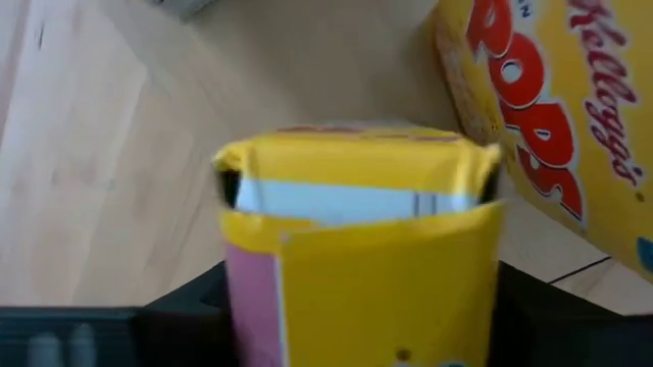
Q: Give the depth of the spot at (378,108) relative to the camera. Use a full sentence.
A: The spot at (378,108) is at a depth of 0.163m.
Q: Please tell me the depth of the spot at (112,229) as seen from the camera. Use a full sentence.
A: The camera is separated from the spot at (112,229) by 0.248m.
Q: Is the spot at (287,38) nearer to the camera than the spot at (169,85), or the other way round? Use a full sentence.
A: Between the spot at (169,85) and the spot at (287,38), the one that comes first in depth is the spot at (287,38).
